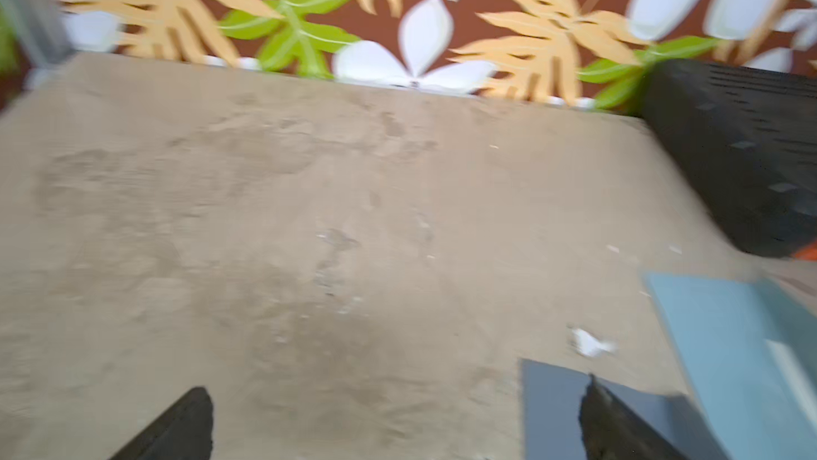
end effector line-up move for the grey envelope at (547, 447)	Right 9.9 centimeters, down 16.8 centimeters.
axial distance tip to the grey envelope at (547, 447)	9.2 centimeters.
